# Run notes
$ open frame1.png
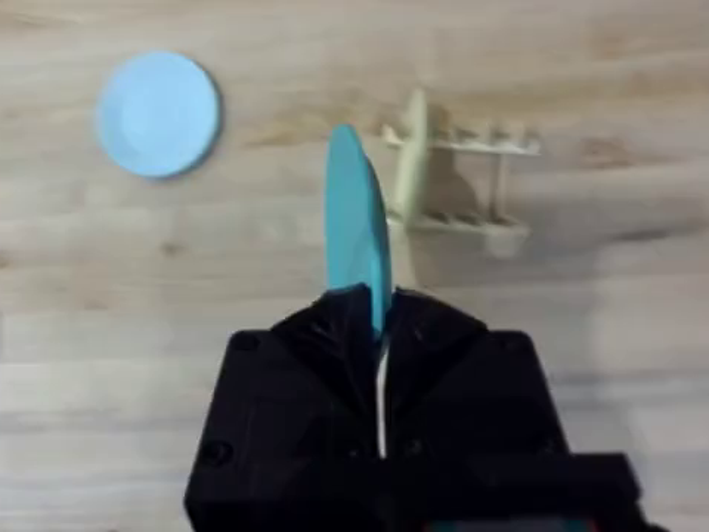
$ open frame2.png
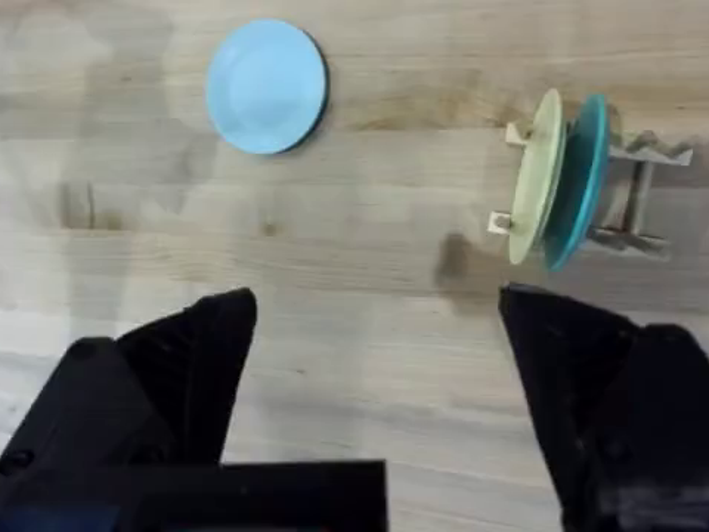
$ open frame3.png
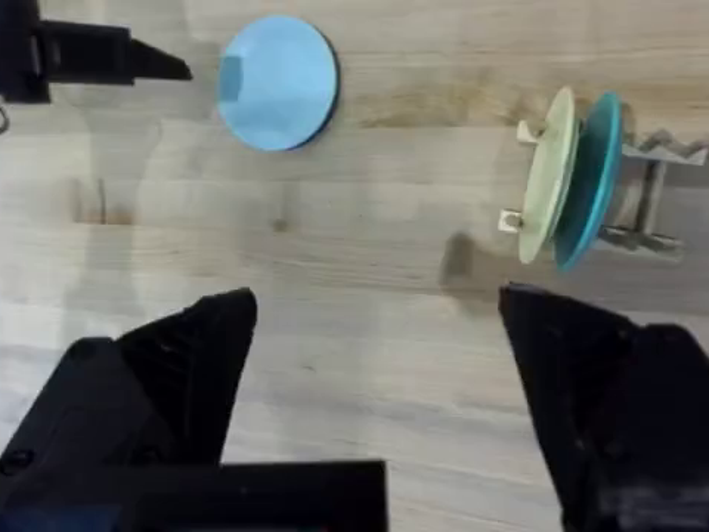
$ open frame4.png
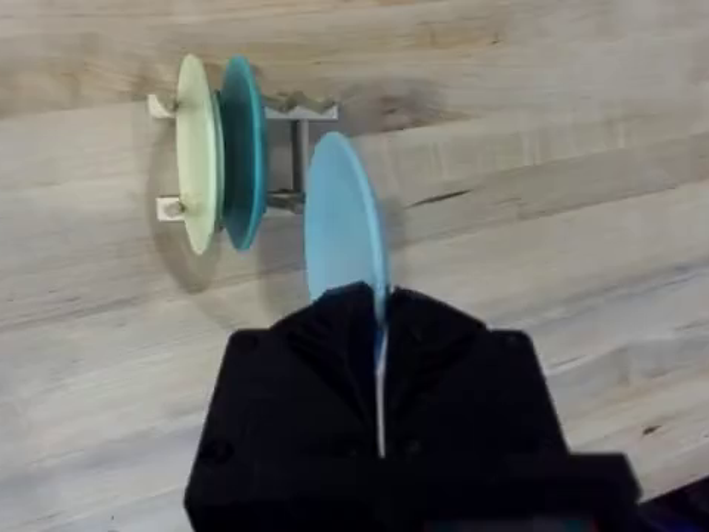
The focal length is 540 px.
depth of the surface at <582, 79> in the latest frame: 17.7 in
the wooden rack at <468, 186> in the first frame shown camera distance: 17.9 in
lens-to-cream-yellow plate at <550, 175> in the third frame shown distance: 12.6 in
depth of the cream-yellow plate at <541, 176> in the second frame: 12.2 in
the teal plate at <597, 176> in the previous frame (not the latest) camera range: 11.4 in
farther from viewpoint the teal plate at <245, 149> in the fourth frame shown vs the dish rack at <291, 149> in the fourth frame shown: the dish rack
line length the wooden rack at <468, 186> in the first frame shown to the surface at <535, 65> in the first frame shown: 4.5 in
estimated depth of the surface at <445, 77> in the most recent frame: 16.5 in
